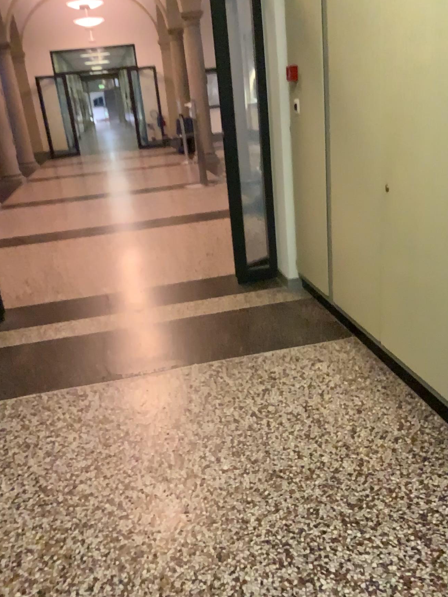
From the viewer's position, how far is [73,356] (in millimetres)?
3327

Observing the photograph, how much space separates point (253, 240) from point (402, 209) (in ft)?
6.94

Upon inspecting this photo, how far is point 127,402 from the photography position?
279cm

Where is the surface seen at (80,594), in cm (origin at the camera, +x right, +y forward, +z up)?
(-45, 173, -94)

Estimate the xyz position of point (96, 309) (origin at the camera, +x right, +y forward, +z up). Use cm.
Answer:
(-93, 403, -8)

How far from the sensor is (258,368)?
9.75 feet

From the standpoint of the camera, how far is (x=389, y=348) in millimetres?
2761

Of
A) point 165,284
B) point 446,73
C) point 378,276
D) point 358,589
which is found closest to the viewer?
point 358,589

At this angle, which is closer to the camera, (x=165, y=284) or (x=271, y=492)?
(x=271, y=492)

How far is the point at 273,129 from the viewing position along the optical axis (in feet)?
12.5

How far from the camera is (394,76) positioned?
7.42ft

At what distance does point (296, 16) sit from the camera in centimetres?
328

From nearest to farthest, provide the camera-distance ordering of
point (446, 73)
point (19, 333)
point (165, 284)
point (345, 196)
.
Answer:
point (446, 73)
point (345, 196)
point (19, 333)
point (165, 284)

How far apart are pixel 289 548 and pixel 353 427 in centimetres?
72

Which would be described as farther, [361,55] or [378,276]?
[378,276]

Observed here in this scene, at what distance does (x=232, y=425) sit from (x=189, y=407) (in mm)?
282

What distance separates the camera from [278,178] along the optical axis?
13.0ft

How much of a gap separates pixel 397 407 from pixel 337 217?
1.17 metres

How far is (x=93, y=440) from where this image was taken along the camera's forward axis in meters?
2.50

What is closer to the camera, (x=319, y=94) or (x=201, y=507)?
(x=201, y=507)

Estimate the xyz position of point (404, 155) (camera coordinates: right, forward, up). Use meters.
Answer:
(0.75, 2.29, 0.59)

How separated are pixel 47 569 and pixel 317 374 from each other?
1563 millimetres

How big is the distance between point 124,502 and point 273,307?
1937mm
